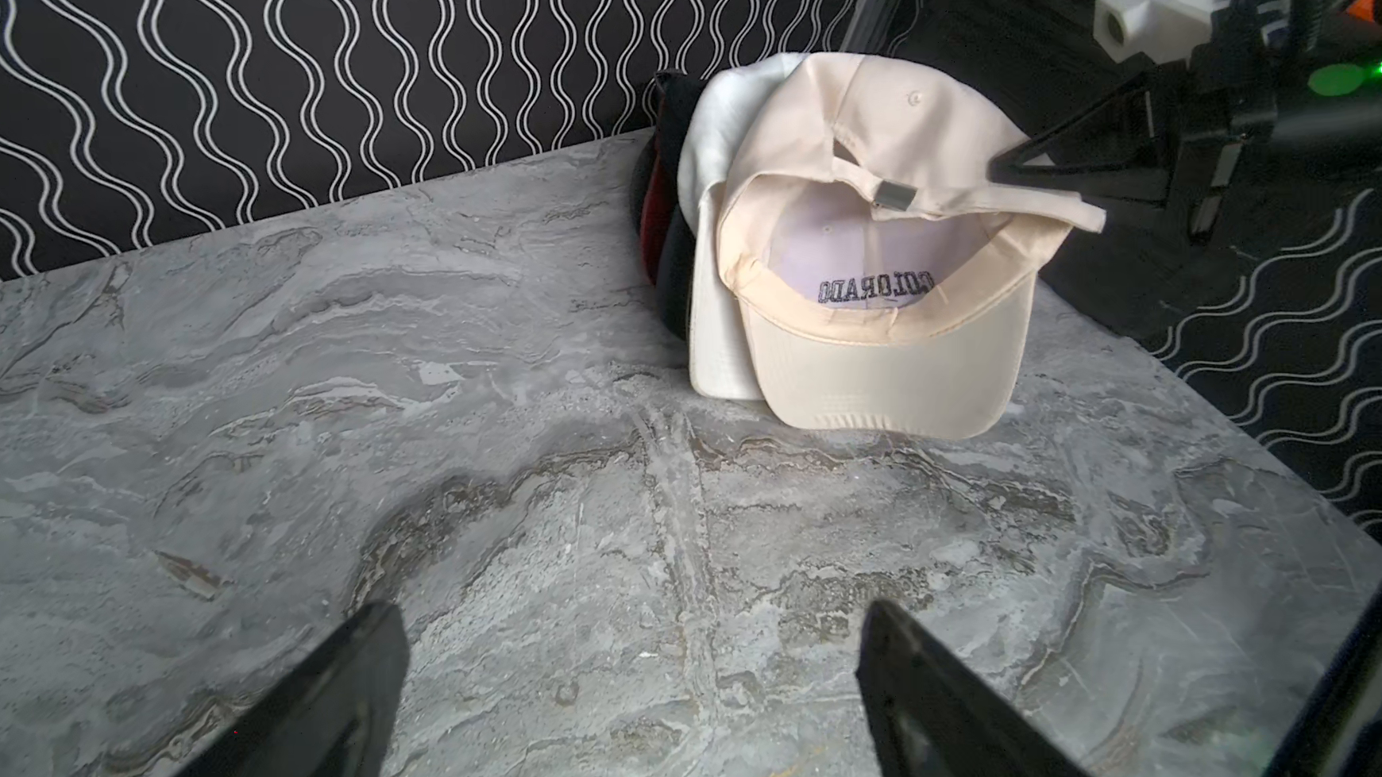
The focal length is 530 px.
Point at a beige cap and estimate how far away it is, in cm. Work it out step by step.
Location: (879, 252)
Opposite edges: (728, 174), (1025, 333)
Size in the image = √((1025 − 728)² + (333 − 174)²) = 337 px
True size ≈ 22.3 cm
Depth = focal length × true size / size in the image = 530 × 22.3 / 337 = 35.1 cm
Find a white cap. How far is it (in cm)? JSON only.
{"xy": [731, 101], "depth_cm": 38.1}
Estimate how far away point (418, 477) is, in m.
0.38
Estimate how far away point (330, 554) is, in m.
0.34
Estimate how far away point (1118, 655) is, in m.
0.37
